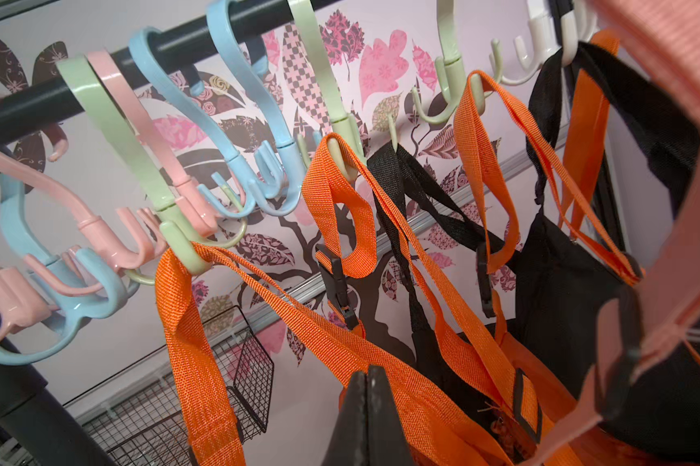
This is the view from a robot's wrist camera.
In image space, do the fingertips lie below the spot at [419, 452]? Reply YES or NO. NO
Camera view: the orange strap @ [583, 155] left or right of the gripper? right
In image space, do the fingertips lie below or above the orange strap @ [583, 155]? below
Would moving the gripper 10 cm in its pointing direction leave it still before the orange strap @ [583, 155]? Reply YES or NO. YES
